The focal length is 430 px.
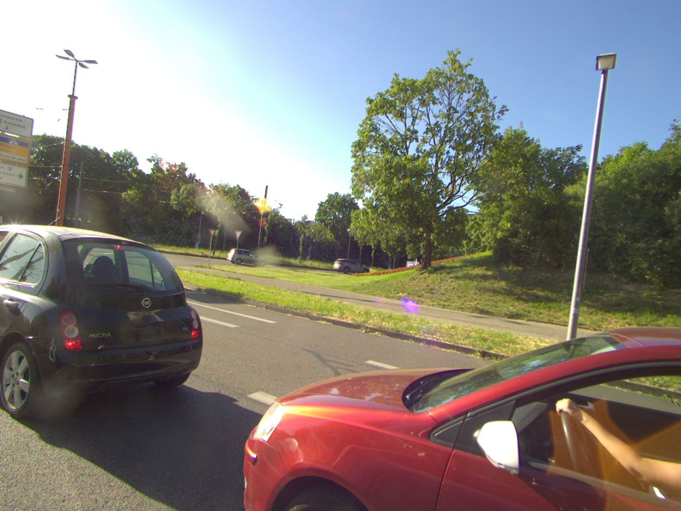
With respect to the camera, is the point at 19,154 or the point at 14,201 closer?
the point at 19,154

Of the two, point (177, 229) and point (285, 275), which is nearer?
point (285, 275)

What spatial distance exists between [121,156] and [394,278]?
63139 mm

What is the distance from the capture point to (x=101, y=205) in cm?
6327

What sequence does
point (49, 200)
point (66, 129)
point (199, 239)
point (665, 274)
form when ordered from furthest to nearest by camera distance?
point (199, 239), point (49, 200), point (66, 129), point (665, 274)

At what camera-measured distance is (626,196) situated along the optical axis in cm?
2139

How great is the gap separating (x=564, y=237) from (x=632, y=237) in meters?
2.55

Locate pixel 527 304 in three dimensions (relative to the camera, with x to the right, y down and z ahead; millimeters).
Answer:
(7305, 1866, 17325)

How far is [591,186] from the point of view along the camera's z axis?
9.56 meters

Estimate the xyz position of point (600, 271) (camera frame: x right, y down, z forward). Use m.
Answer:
(11.20, 0.69, 19.28)

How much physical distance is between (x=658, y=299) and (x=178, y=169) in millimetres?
75017

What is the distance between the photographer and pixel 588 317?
1570 cm

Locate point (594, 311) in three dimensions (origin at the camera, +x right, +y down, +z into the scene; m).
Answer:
(9.19, 1.96, 16.17)

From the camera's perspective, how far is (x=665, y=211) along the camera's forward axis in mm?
19262

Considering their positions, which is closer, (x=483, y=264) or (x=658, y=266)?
(x=658, y=266)

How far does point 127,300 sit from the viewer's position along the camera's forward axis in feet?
11.9

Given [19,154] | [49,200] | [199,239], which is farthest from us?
[199,239]

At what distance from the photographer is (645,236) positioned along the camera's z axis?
18914mm

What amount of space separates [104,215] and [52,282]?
73.1m

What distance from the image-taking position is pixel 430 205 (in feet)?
65.2

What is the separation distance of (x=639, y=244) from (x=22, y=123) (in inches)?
1096

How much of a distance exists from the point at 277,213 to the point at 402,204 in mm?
43309

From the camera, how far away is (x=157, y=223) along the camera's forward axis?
69561 millimetres
